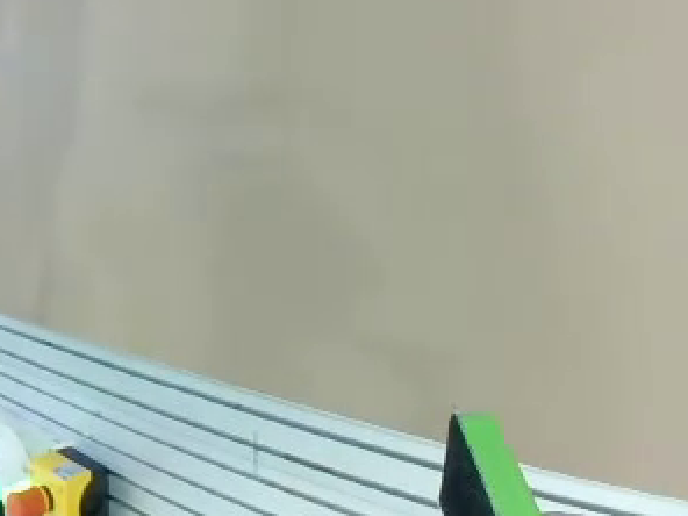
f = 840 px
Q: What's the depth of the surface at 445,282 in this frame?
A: approx. 41.9cm
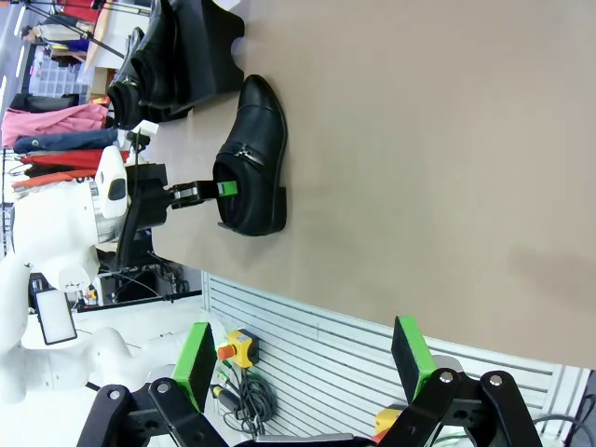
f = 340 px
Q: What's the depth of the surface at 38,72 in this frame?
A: approx. 472.6cm
